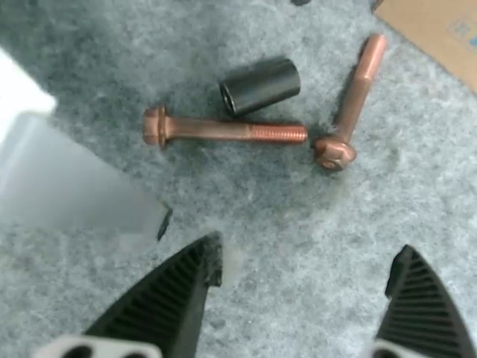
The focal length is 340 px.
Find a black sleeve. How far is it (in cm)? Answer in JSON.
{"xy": [261, 86], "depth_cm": 15.1}
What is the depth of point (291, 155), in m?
0.163
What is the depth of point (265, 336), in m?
0.150
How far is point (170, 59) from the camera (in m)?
0.161
